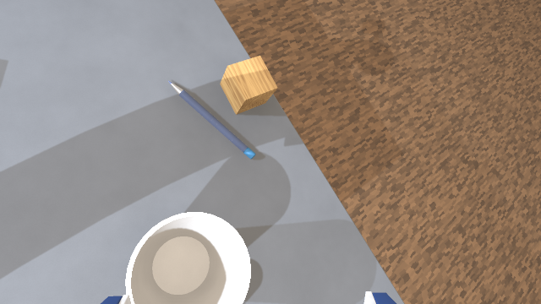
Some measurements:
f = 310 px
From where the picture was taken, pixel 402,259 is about 136 centimeters away.
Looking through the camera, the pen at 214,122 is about 32 centimeters away.
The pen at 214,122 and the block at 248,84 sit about 5 centimeters from each other.
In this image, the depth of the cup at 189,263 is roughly 28 centimeters.
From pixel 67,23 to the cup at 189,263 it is 26 centimeters.
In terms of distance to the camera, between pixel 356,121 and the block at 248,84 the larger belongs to pixel 356,121.
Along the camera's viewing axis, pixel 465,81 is 183 centimeters out.
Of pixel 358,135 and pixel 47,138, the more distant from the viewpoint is pixel 358,135.
